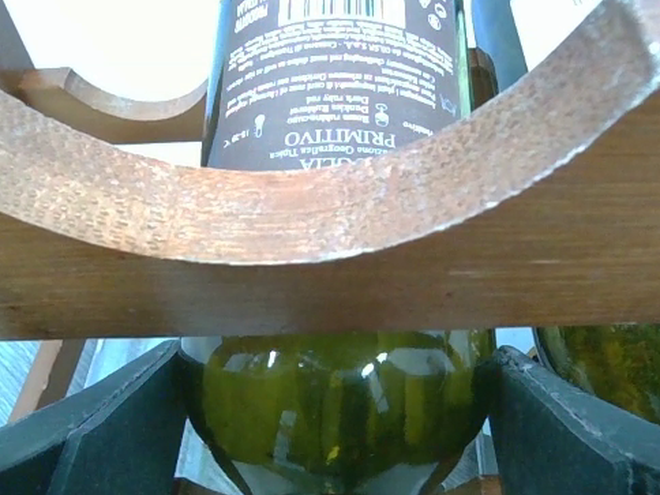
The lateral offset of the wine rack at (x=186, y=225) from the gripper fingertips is 0.6 inches left.
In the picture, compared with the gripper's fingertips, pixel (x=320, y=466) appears lower.
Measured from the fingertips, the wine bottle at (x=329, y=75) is 2.7 inches away.
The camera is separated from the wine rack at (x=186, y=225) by 2.6 inches.
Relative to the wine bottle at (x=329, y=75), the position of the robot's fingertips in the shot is lower.
